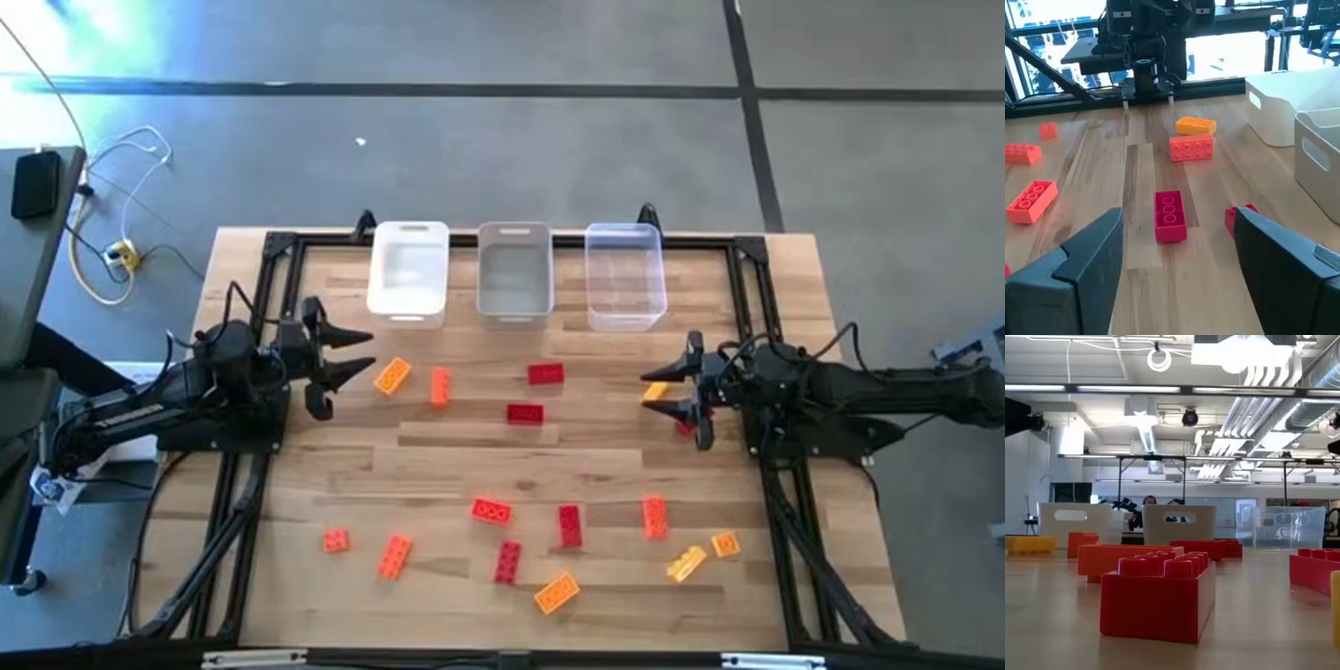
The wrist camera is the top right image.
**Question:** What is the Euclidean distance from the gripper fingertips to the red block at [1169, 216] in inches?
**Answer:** 8.2 inches

